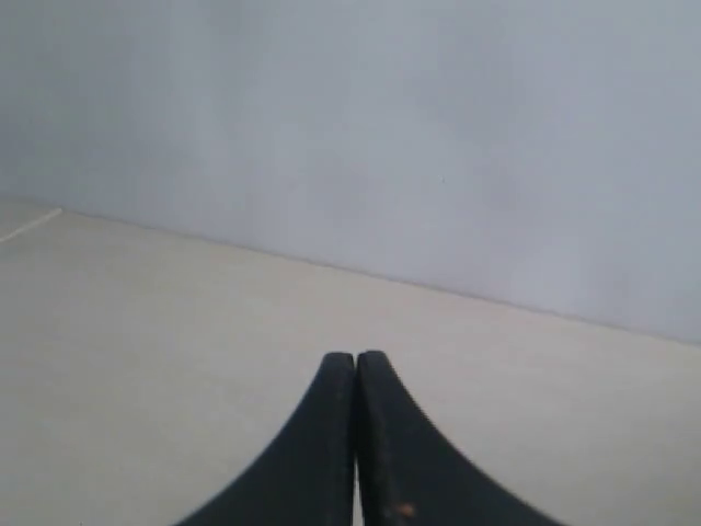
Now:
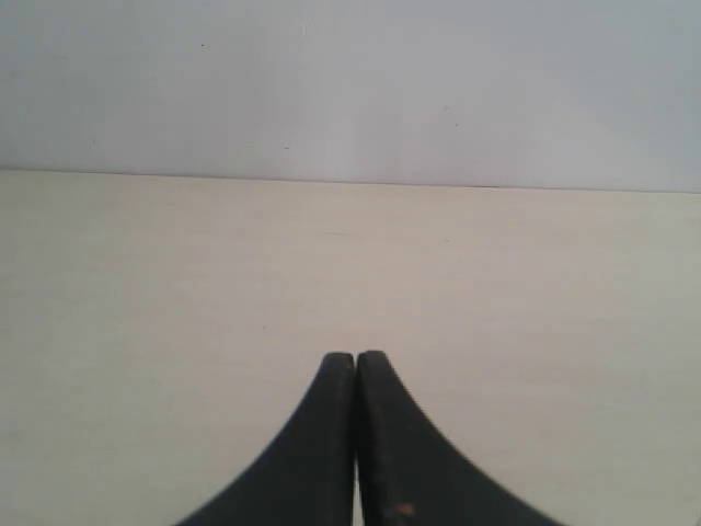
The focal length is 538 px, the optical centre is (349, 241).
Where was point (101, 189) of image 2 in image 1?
[347, 286]
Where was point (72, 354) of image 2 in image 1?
hidden
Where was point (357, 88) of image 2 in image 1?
[597, 237]
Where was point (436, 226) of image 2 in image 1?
[667, 395]
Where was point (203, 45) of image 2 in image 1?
[451, 184]
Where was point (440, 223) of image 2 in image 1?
[672, 391]
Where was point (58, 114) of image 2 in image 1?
[322, 220]
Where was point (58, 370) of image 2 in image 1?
hidden
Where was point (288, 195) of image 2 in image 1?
[509, 322]
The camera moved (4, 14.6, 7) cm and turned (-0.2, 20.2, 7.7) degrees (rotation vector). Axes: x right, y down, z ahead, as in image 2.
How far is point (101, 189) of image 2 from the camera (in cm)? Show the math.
In image 1: (347, 286)
Lens distortion: small
With the camera's turn undone = (347, 286) rotated by (0.2, -20.2, -7.7) degrees = (156, 300)
Parallax in y = 300 − 189 = 111 px
Pixels from centre = 300 − 241 = 59 px
Depth = (focal length × move down − pixels from centre × move ahead) ÷ parallax = (538 × 14.6 − 59 × 7) ÷ 111 = (7854.8 − 413) ÷ 111 = 7441.8 ÷ 111 = 67.0 cm
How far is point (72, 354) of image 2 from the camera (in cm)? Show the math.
In image 1: hidden, so can't triangulate
Estimated depth ≈ 41.2 cm
